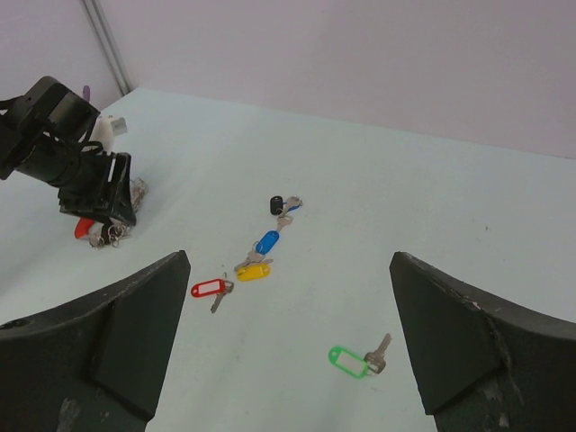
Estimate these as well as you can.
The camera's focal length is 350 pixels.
Query: In a mirror-image copy of the picture, is the green-tagged key at (x=340, y=357) farther left than the red-tagged key at (x=212, y=287)?
Result: yes
Query: To grab the green-tagged key at (x=340, y=357), should the operator jog the gripper to the right or left, as seen in the camera image?
Result: right
Query: Looking from the bottom of the picture upward, is the green-tagged key at (x=340, y=357) seen earlier than the yellow-tagged key at (x=258, y=270)?
Result: yes
Query: Counting pixel rows from the top of the image, which of the green-tagged key at (x=340, y=357) or the red-tagged key at (x=212, y=287) has the lower row index?
Result: the red-tagged key
